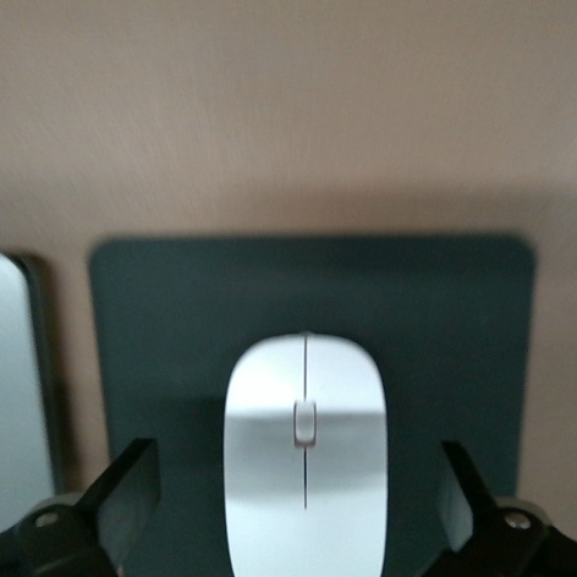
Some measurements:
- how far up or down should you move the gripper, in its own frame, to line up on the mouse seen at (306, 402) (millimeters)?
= 21 up
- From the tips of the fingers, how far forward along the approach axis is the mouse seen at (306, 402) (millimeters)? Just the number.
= 6
